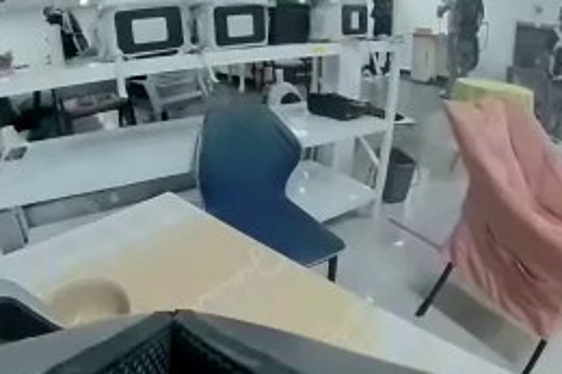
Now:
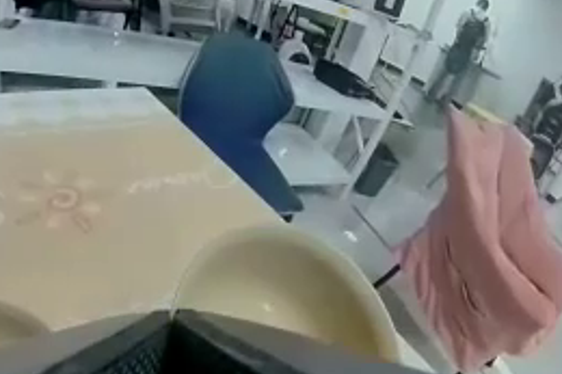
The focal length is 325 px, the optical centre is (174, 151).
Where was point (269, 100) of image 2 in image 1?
[278, 155]
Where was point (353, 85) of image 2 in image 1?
[348, 109]
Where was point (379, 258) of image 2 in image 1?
[431, 260]
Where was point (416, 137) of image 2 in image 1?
[422, 129]
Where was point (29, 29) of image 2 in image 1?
[37, 153]
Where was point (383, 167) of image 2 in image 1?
[403, 170]
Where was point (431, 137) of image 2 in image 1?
[436, 122]
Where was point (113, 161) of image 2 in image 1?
[171, 279]
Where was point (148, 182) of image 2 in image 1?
[209, 291]
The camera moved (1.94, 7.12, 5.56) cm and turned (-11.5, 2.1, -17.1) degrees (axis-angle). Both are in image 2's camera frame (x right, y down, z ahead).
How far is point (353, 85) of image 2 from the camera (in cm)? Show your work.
Match in image 1: (348, 109)
Lens distortion: too large to triangulate
Depth ≈ 151.8 cm
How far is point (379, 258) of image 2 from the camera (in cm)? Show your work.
Match in image 1: (431, 260)
Lens distortion: too large to triangulate
Depth ≈ 154.8 cm
